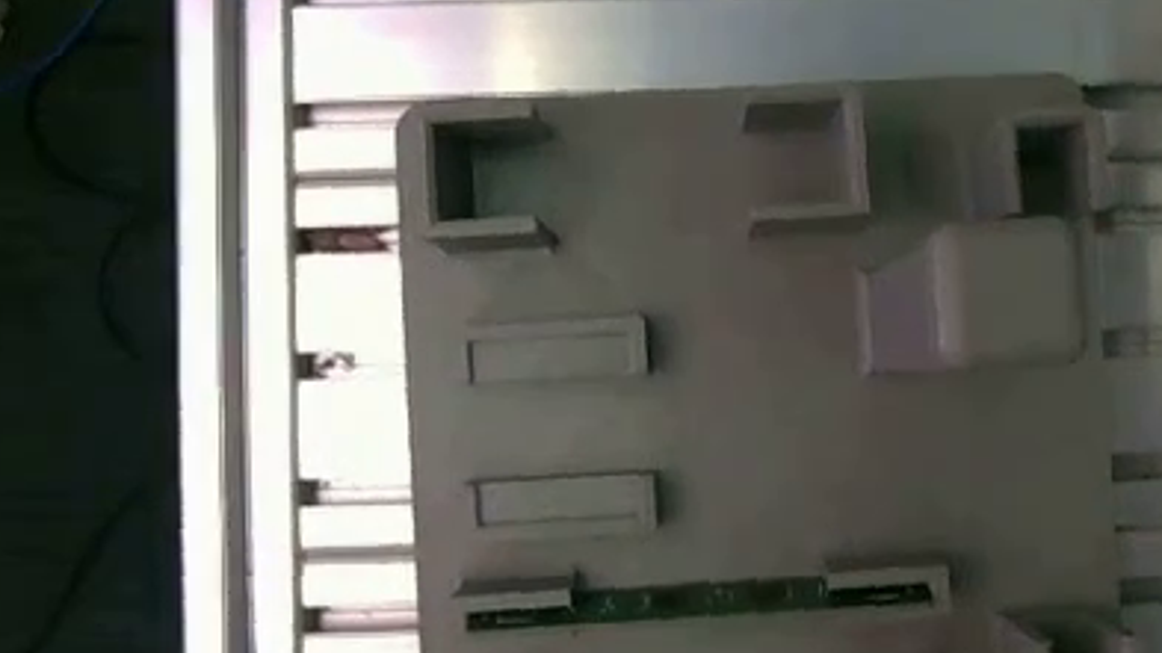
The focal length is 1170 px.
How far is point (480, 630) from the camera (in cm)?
33.4
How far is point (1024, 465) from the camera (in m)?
0.367
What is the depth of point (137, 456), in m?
1.176
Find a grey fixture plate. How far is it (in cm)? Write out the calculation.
Location: (711, 217)
Endpoints: (409, 440), (1109, 402)
Apparent size = √((1109 − 409)² + (440 − 402)²) = 701 px
True size ≈ 21.9 cm
Depth = focal length × true size ÷ apparent size = 1170 × 21.9 ÷ 701 = 36.6 cm
